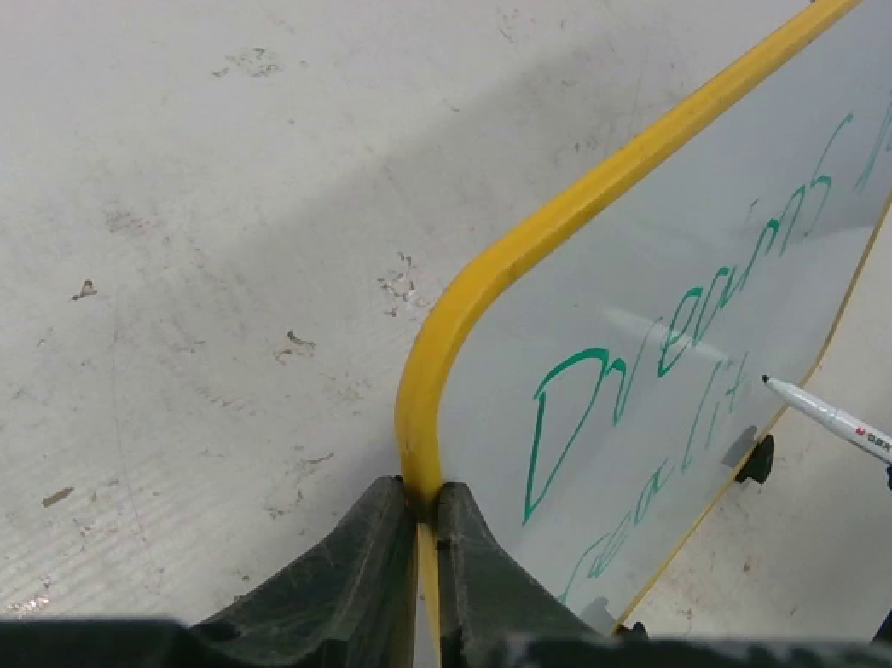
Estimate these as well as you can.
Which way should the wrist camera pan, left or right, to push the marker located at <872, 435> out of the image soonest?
Left.
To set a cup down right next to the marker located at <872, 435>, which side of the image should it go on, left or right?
Right.
